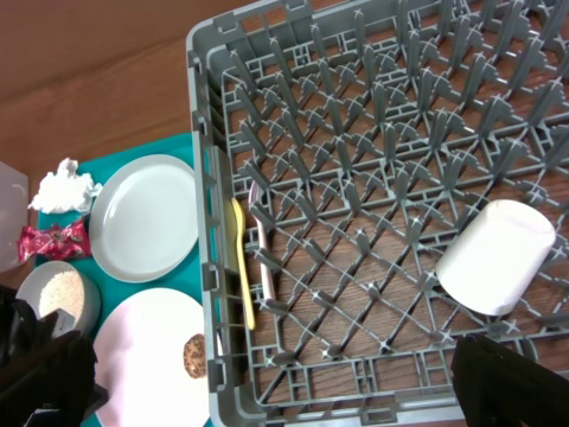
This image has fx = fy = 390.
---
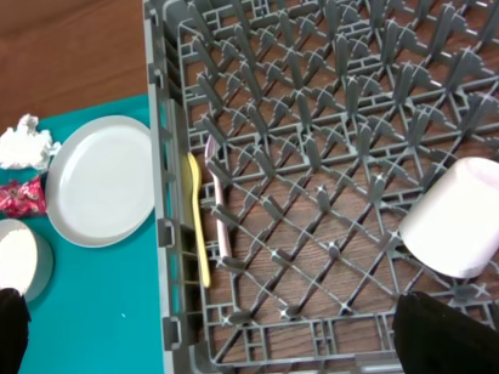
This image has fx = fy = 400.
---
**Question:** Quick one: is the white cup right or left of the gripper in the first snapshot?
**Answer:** right

